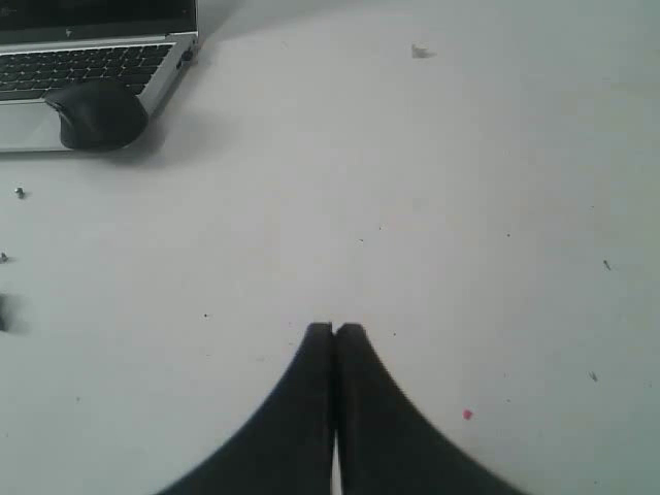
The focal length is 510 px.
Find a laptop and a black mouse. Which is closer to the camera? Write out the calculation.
Laptop: at (58, 43), depth ≈ 56.0 cm
Black mouse: at (104, 118), depth ≈ 38.7 cm
Comparison: 38.7 < 56.0
Answer: black mouse
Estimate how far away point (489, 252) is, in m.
0.306
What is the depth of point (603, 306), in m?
0.271
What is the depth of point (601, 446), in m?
0.220
